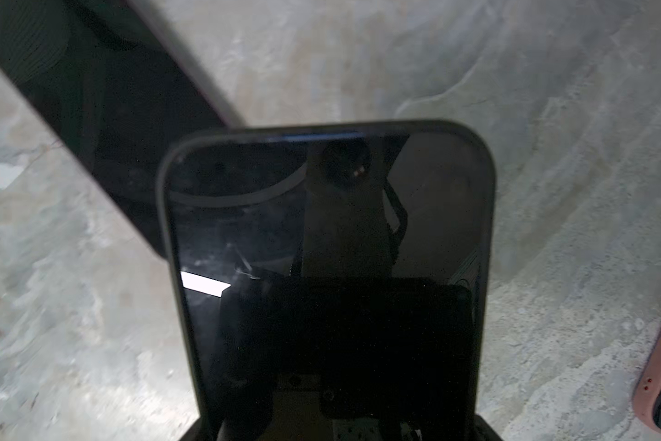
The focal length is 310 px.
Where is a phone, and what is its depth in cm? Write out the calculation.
Location: (85, 49)
Edges: (61, 139), (177, 40)
Size in pixels = √((177 − 61)² + (139 − 40)²) = 153 px
Physical size ≈ 7.5 cm
Distance from the camera = focal length × physical size / size in pixels = 310 × 7.5 / 153 = 15.2 cm
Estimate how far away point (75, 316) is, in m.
0.168
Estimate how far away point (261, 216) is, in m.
0.070
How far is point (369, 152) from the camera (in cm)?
6.7
